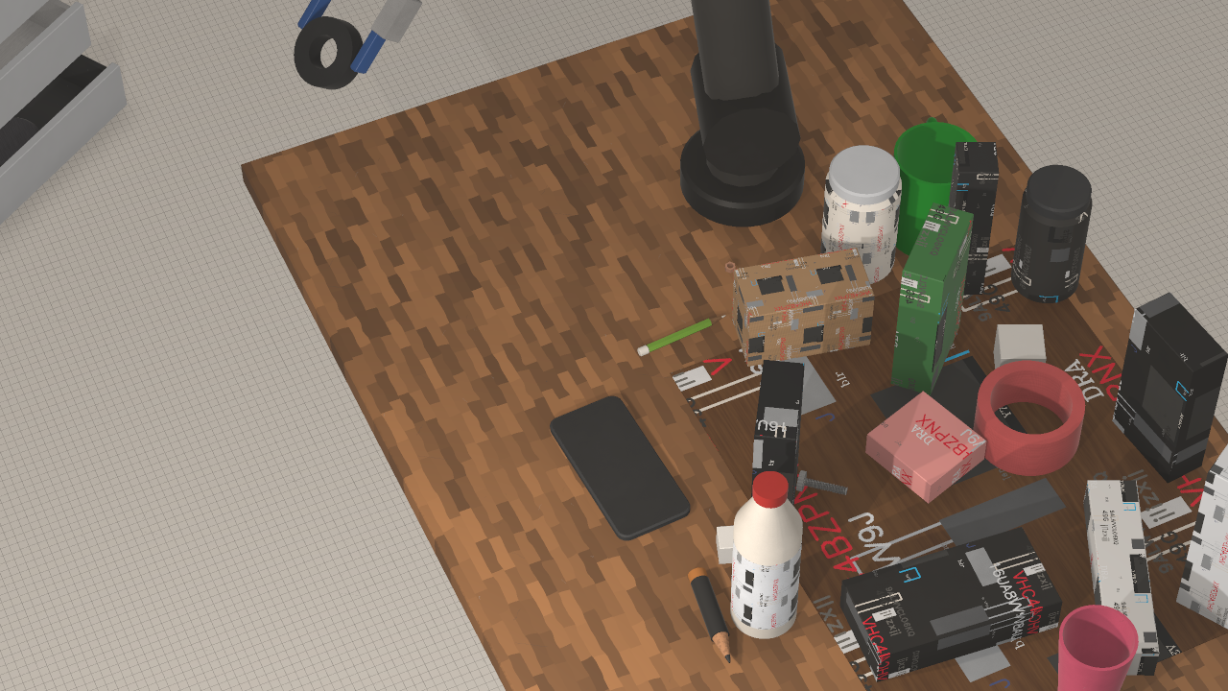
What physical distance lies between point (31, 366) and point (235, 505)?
1.141ft

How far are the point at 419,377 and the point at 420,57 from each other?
4.123 feet

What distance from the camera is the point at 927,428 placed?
8.951ft

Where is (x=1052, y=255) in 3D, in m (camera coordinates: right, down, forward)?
(0.419, -0.086, 2.800)

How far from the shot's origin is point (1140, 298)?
145.98 inches

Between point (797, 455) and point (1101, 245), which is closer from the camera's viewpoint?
point (797, 455)

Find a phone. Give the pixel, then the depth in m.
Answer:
(620,467), 2.730 m

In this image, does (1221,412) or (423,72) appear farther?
(423,72)

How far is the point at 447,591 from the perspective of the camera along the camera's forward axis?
11.261 feet

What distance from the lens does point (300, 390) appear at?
11.894ft

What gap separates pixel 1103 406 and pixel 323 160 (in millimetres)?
826

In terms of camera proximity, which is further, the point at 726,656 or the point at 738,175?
the point at 738,175

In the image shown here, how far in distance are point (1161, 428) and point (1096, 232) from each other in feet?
3.671

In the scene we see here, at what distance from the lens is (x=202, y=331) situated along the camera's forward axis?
12.094 ft

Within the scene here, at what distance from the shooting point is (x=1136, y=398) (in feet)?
8.885

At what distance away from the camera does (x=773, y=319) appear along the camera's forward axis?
276.7cm

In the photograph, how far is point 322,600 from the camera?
134.88 inches

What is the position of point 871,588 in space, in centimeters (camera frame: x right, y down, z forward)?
(22.8, 21.5, 260.0)
